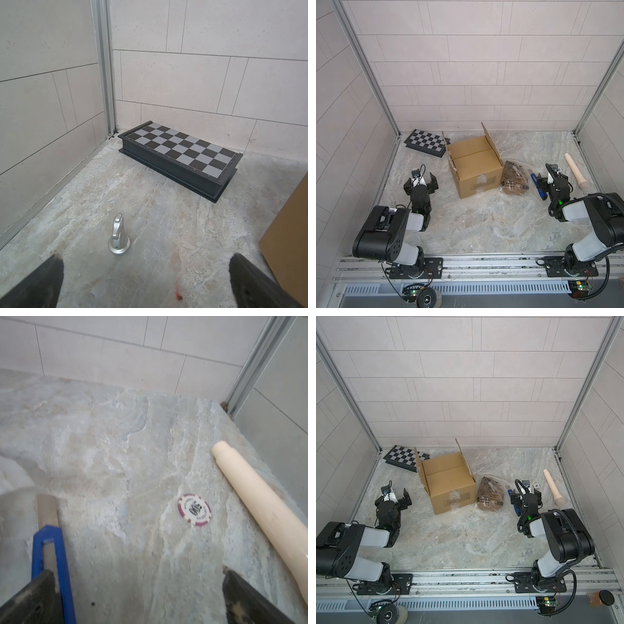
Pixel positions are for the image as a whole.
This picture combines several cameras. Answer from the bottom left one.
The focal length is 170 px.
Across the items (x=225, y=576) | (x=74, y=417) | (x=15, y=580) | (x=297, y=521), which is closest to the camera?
(x=225, y=576)

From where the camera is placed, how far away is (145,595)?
137mm

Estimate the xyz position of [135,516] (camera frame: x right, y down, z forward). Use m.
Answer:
(-0.022, 0.048, 0.185)

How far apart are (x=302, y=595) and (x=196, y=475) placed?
0.155 metres

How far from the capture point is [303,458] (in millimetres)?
336

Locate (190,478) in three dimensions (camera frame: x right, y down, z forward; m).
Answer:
(0.049, 0.013, 0.248)

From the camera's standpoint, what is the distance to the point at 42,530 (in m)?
0.140

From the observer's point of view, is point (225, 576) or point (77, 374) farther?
point (77, 374)

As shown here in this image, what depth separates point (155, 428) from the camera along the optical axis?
316mm

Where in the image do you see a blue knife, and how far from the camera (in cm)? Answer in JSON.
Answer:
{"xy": [49, 556], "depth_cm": 13.2}

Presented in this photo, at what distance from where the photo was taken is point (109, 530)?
16.6 centimetres

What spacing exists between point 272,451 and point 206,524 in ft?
0.918

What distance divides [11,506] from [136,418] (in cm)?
23.2

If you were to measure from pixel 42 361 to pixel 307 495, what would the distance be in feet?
1.851

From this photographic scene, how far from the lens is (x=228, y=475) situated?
0.257 meters

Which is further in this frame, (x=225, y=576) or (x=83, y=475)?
(x=83, y=475)

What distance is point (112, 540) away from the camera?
0.524 feet

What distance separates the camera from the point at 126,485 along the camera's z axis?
0.689 ft
